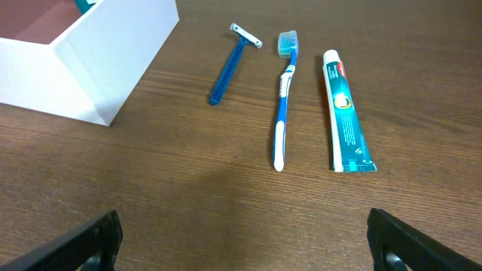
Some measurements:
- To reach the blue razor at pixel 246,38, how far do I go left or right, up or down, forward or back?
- 0.8 cm right, 5.5 cm up and 24.8 cm forward in the hand's frame.
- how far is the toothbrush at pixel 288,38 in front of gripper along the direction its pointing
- I'd say 25.1 cm.
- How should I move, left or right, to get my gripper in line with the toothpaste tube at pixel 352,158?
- Right, judging by the image.
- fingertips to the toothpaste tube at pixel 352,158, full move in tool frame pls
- In the end effector's own frame, reaching the toothpaste tube at pixel 352,158 takes a move of 9.7 cm right, 3.5 cm down and 11.2 cm forward.
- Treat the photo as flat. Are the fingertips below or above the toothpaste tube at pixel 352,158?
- In the photo, the fingertips are below the toothpaste tube at pixel 352,158.
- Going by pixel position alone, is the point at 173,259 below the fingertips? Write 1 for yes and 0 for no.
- 1.
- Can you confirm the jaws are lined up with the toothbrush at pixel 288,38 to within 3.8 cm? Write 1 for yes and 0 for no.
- 0
